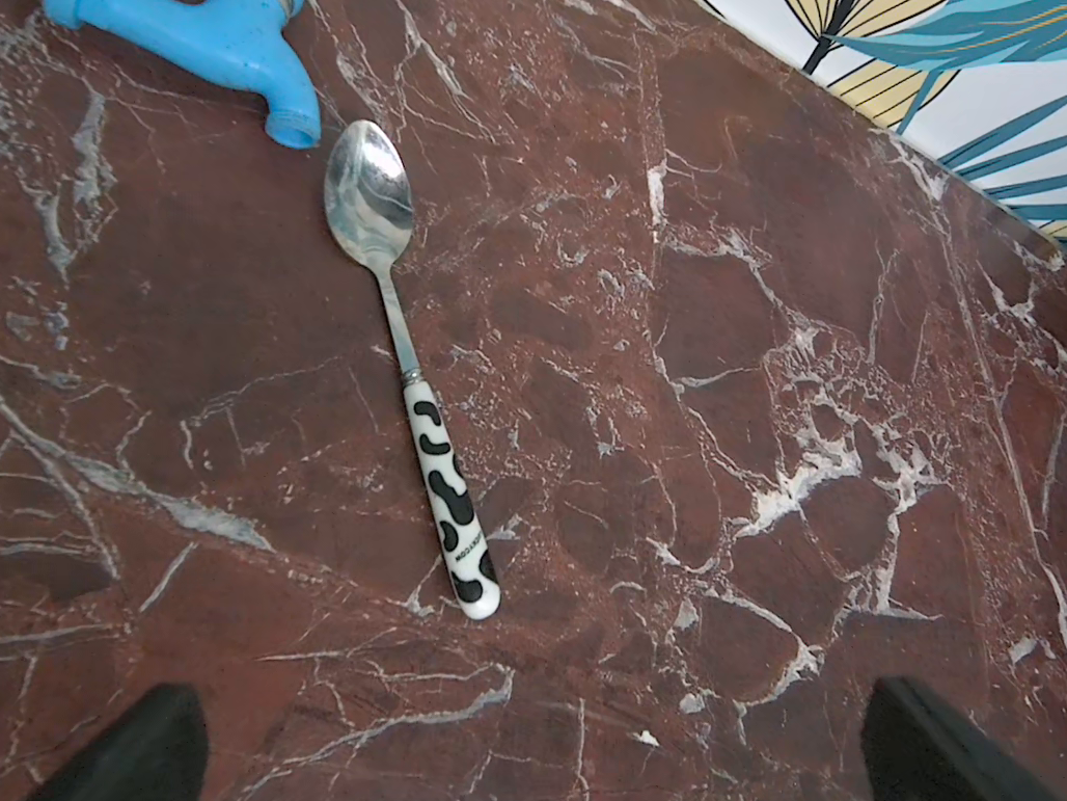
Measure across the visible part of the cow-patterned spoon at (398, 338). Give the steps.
Real size ≈ 17.2 cm
Edges: (350, 123), (457, 600)
Apparent size = √((457 − 350)² + (600 − 123)²) = 489 px
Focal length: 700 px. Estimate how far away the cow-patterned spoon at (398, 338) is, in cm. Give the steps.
Distance from the camera = focal length × real size / apparent size = 700 × 17.2 / 489 = 24.6 cm
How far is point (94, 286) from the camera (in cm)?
22.9
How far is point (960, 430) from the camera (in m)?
0.46
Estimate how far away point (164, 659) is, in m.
0.20
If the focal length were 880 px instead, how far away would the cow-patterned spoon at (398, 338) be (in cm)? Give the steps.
Distance from the camera = focal length × real size / apparent size = 880 × 17.2 / 489 = 31.0 cm
